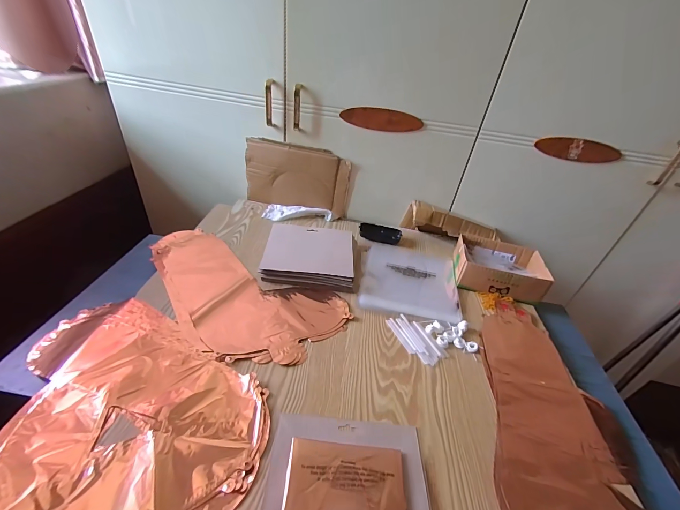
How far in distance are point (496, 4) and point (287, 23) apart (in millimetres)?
420

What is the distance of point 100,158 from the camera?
105.5 cm

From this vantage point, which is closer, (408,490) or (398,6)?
(408,490)

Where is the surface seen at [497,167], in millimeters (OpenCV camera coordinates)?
(400, -220, 783)

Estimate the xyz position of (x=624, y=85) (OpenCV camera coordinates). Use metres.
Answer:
(0.801, -0.476, 0.869)

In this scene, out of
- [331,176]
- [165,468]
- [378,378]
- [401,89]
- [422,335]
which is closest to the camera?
[165,468]

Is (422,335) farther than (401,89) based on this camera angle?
No

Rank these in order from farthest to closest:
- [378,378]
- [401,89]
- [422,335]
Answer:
[401,89]
[422,335]
[378,378]

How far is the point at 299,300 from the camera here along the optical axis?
0.612 m

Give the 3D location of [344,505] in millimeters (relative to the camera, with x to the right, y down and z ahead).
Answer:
(5, 286, 353)

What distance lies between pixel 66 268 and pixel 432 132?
1.063m

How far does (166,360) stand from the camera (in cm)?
48.5

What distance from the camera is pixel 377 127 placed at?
29.52 inches

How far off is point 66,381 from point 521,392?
0.697 m

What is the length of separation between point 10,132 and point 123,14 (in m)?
0.422

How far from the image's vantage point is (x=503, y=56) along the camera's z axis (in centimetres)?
65.0

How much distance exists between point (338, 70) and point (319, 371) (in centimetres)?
64.9

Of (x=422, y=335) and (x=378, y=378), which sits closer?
(x=378, y=378)

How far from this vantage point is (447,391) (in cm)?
49.8

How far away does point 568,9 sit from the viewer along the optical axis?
0.877m

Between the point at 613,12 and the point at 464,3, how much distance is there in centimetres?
53.5

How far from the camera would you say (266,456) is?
1.291 feet

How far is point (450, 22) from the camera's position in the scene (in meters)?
0.637
